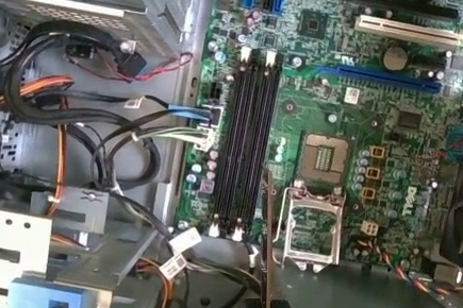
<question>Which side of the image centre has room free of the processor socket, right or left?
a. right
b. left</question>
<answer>b</answer>
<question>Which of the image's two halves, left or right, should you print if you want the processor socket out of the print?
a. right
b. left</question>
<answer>b</answer>
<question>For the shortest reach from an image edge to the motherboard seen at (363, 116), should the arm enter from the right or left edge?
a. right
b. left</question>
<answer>a</answer>
